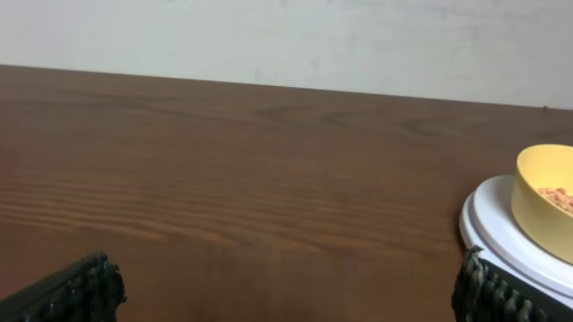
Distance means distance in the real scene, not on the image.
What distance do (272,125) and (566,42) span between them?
47.0cm

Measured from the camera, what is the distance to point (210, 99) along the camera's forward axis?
21.80 inches

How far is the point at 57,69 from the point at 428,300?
25.17 inches

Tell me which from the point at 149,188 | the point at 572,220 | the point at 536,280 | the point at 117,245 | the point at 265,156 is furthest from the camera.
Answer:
the point at 265,156

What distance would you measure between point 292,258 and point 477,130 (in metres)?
0.367

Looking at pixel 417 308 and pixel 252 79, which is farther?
pixel 252 79

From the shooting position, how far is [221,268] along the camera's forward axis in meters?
0.299

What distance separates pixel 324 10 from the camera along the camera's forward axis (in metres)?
0.541

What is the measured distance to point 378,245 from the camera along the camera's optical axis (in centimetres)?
33.0

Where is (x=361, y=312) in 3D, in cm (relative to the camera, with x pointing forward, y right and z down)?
(27.5, 5.5, 11.0)

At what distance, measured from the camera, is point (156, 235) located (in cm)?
32.3

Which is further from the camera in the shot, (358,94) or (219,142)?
(358,94)

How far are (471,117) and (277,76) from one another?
1.006 ft

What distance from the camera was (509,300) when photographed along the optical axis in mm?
79

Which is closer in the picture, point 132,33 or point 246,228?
point 246,228

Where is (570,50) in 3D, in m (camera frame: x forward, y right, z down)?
(0.558, 0.438, -0.170)

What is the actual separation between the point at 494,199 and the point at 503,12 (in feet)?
1.149

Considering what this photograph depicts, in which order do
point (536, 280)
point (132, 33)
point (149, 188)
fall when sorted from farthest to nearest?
point (132, 33) → point (149, 188) → point (536, 280)

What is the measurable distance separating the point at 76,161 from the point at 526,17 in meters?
0.634

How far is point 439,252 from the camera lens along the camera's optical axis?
0.328 m

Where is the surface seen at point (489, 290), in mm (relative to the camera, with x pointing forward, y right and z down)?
(85, 47, 30)

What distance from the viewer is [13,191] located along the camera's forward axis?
0.356 m

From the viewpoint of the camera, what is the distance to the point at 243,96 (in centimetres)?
56.5
